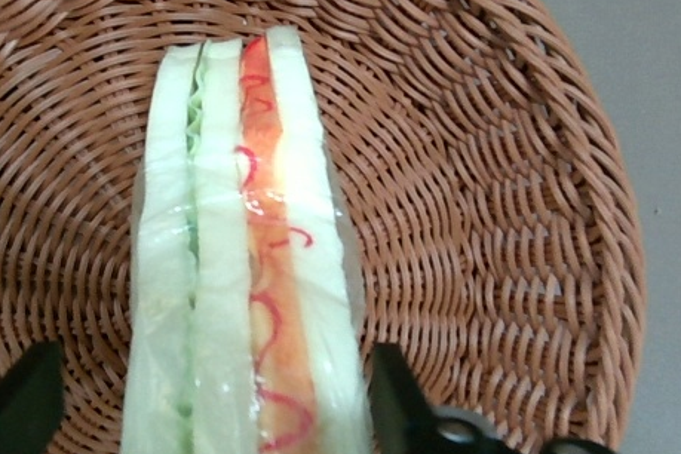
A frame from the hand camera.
Tell the distance of the fingers tips to the sandwich at pixel (236, 288). Report lengths in centimetres. 4.5 cm.
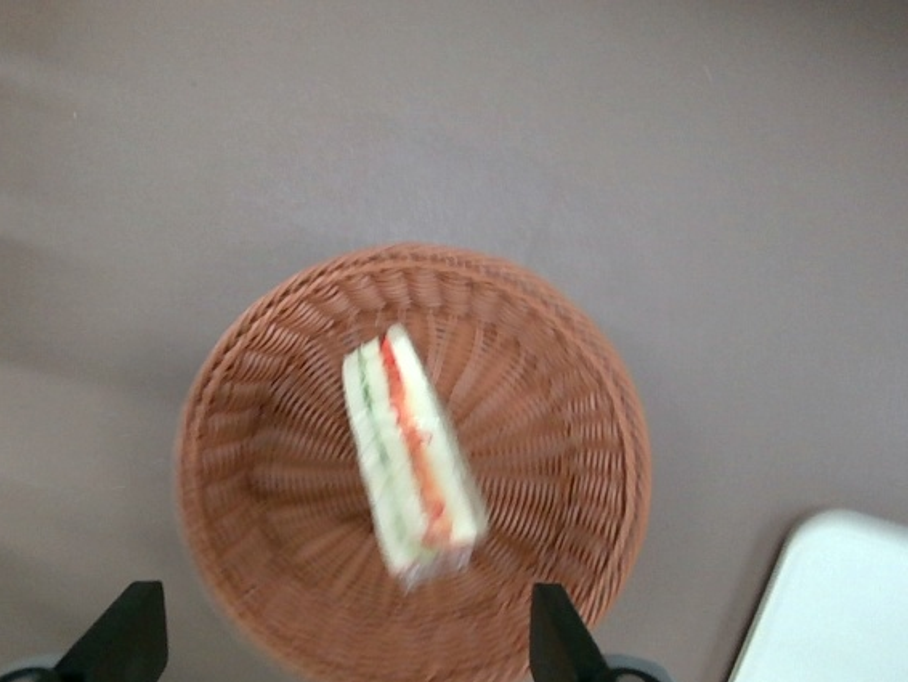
Tell the distance of the fingers tips to the tray at pixel (826, 641). Report lengths in centimetres. 44.6 cm.
